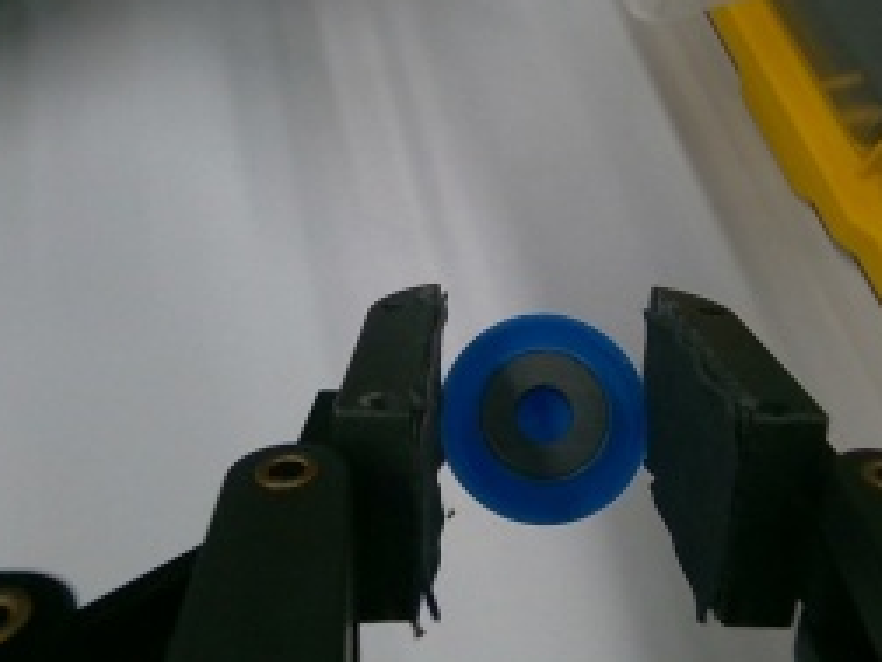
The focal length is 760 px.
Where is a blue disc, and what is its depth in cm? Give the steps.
Pixel: (544, 390)
Endpoints: (544, 316), (544, 523)
Size in the image = 523 - 316 = 207 px
Actual size ≈ 2.4 cm
Depth = focal length · actual size / size in the image = 760 · 2.4 / 207 = 8.8 cm
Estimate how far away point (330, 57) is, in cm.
32.0
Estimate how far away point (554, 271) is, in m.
0.276
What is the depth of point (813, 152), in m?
0.265
